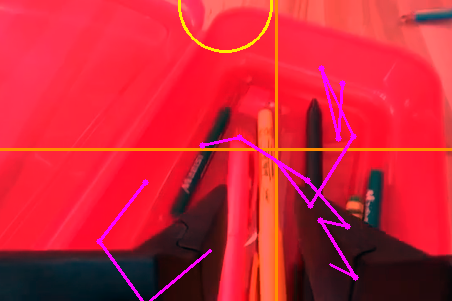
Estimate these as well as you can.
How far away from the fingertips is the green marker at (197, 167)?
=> Around 2.0 in
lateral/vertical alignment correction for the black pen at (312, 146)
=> Right by 1.2 in; up by 0.2 in
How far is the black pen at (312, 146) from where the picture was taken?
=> Around 6.1 in
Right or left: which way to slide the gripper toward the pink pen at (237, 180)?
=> Left
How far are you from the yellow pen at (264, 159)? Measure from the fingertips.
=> Around 1.7 in
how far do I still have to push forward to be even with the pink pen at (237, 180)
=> Around 1.3 in
